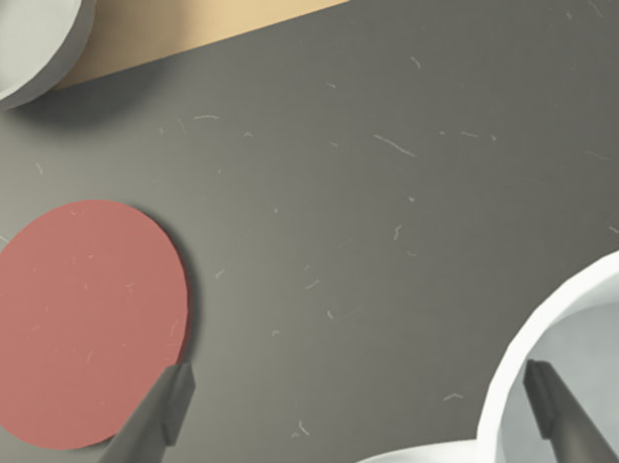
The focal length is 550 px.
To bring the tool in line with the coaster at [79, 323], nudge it left.
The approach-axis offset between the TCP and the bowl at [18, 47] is 17.8 cm.
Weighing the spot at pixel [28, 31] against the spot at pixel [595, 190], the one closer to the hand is the spot at pixel [595, 190].
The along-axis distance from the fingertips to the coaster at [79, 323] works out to 8.4 cm.
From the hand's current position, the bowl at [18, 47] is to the left.
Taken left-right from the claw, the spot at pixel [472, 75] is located 4.1 cm to the right.
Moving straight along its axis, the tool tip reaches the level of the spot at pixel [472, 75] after 11.8 cm.
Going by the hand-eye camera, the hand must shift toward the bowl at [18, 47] up.
